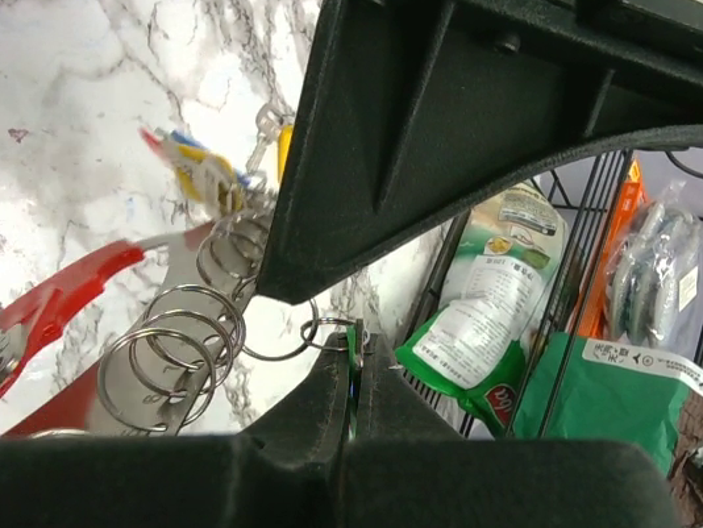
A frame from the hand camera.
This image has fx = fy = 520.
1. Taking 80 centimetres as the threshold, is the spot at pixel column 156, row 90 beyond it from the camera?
No.
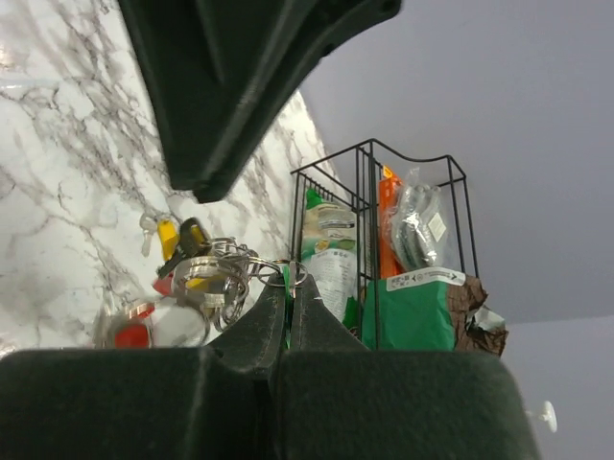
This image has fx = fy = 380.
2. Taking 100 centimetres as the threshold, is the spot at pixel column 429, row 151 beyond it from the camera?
No.
